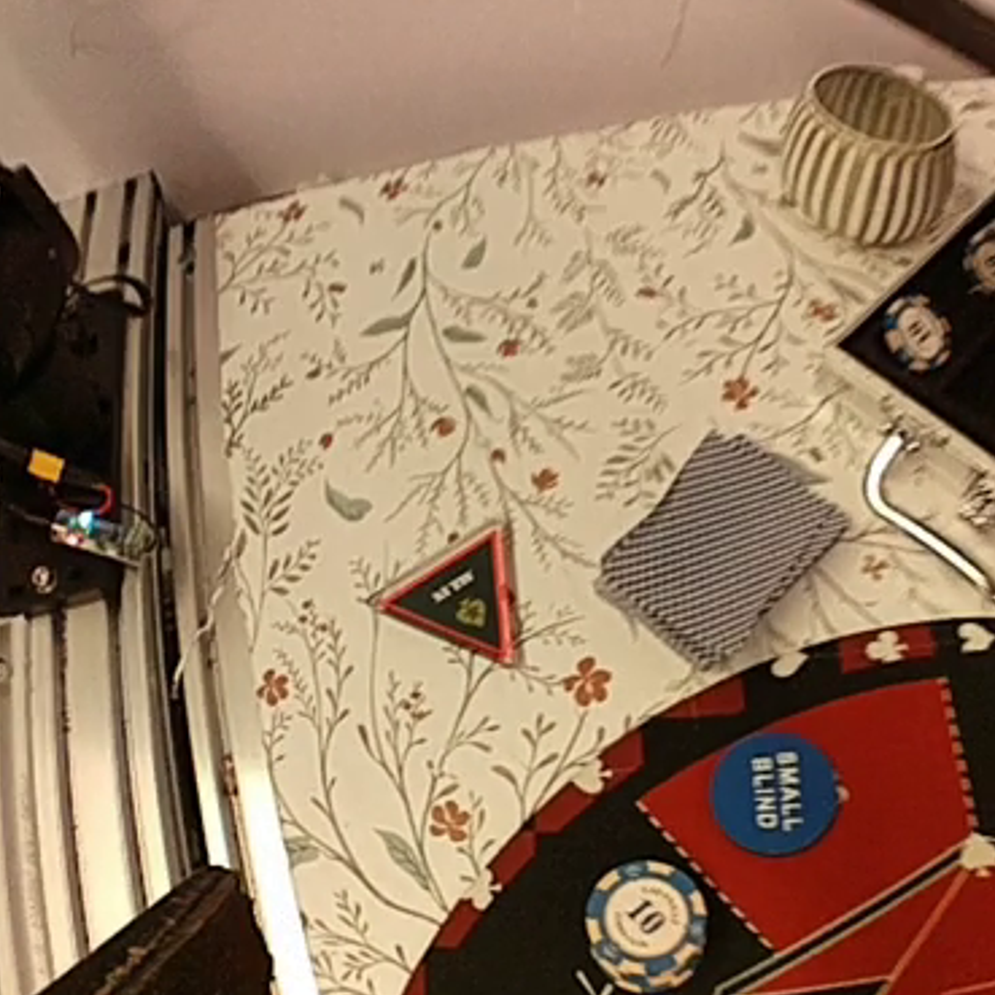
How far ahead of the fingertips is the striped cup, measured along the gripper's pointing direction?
0.405 metres from the fingertips.
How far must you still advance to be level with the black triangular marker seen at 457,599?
Roughly 0.246 metres.
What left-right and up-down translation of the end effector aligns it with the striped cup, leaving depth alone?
The offset is 0.123 metres to the right and 0.039 metres up.
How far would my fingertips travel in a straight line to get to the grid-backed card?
Close to 0.282 metres.
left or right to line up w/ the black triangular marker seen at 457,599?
Left, as far as I can tell.
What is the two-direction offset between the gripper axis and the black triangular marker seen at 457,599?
The in-plane displacement from the gripper axis to the black triangular marker seen at 457,599 amounts to 0.072 metres to the left and 0.124 metres down.
